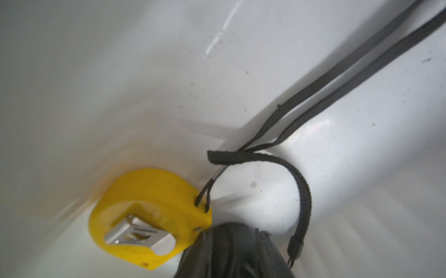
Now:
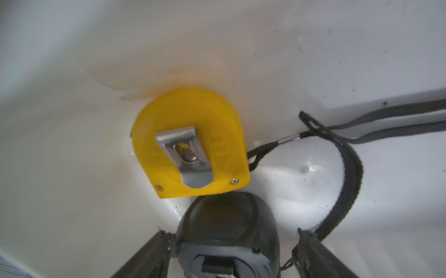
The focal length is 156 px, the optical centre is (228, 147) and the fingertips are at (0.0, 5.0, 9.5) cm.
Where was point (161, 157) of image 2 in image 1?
[124, 246]
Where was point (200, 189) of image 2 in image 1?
[173, 250]
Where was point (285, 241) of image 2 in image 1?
[281, 241]
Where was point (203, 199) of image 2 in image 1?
[187, 251]
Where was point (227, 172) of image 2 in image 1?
[183, 228]
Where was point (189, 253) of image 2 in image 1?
out of view
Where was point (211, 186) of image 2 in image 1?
[179, 244]
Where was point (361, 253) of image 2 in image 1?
[351, 223]
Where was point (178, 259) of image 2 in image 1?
out of view
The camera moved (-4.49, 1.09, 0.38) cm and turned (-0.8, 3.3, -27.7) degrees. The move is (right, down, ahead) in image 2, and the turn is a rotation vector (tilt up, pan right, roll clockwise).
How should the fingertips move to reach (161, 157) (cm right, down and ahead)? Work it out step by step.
In image 1: (124, 246)
Lens distortion: small
Without the rotation = (124, 246) rotated by (0.8, -3.3, 27.7) degrees = (76, 184)
Shift in x = 76 - 161 = -85 px
Pixels from centre = 76 - 228 = -152 px
Depth = (focal length * move right - pixels from centre * move ahead) / shift = (156 * (-4.49) - (-152) * 0.38) / (-85) = (-700.44 - (-57.76)) / (-85) = -642.68 / (-85) = 7.6 cm
Right of the camera = (x - centre x) * depth / focal length = (161 - 228) * 7.6 / 156 = -3.3 cm
Down from the camera = (y - centre y) * depth / focal length = (157 - 147) * 7.6 / 156 = 0.5 cm
From the fingertips = (right, down, depth) - fingertips = (-3.3, 0.5, 7.6) - (0.0, 5.0, 9.5) = (-3.3, -4.5, -1.9) cm
Would closing now pinch that exact spot? no
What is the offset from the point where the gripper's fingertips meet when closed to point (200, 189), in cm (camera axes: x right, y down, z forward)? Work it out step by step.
In image 1: (173, 250)
Lens distortion: small
Without the rotation = (173, 250) rotated by (0.8, -3.3, 27.7) degrees = (121, 210)
Shift in x = 121 - 200 = -79 px
Pixels from centre = 121 - 228 = -107 px
Depth = (focal length * move right - pixels from centre * move ahead) / shift = (156 * (-4.49) - (-107) * 0.38) / (-79) = (-700.44 - (-40.66)) / (-79) = -659.78 / (-79) = 8.4 cm
Right of the camera = (x - centre x) * depth / focal length = (200 - 228) * 8.4 / 156 = -1.5 cm
Down from the camera = (y - centre y) * depth / focal length = (189 - 147) * 8.4 / 156 = 2.3 cm
From the fingertips = (right, down, depth) - fingertips = (-1.5, 2.3, 8.4) - (0.0, 5.0, 9.5) = (-1.5, -2.7, -1.1) cm
Would closing now pinch that exact spot? no
